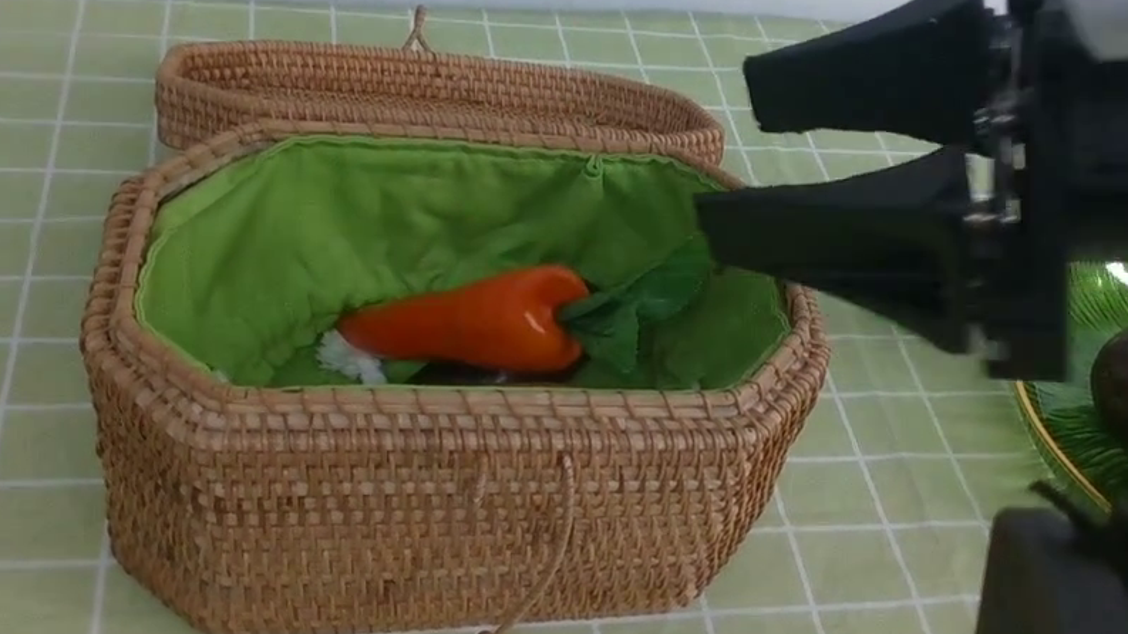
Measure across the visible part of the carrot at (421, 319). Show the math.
Physical span ≈ 9.5 cm
Edge pixels: (340, 319), (559, 319)
Apparent span = 559 − 340 = 219 px
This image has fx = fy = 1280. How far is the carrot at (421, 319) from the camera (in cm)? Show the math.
Distance = focal length × physical span ÷ apparent span = 1280 × 9.5 ÷ 219 = 55.5 cm
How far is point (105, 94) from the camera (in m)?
0.699
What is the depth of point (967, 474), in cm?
60.7
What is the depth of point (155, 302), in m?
0.444
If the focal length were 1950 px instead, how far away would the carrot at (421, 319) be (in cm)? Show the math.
Distance = focal length × physical span ÷ apparent span = 1950 × 9.5 ÷ 219 = 84.6 cm
